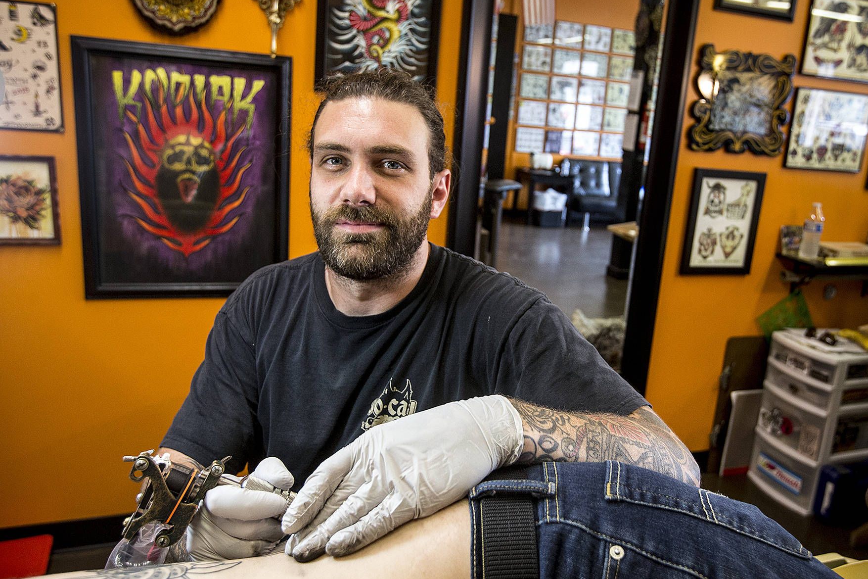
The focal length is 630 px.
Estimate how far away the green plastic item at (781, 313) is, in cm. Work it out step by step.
Opposite edges: (757, 323), (807, 306)
Real size ≈ 26.3 cm
Size in the image = √((807 - 757)² + (323 - 306)²) = 53 px
Distance = focal length × real size / size in the image = 630 × 26.3 / 53 = 312.6 cm
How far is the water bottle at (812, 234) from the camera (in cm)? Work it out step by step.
Opposite edges: (817, 202), (806, 258)
Real size ≈ 26.6 cm
Size in the image = √((817 - 806)² + (258 - 202)²) = 57 px
Distance = focal length × real size / size in the image = 630 × 26.6 / 57 = 294.0 cm
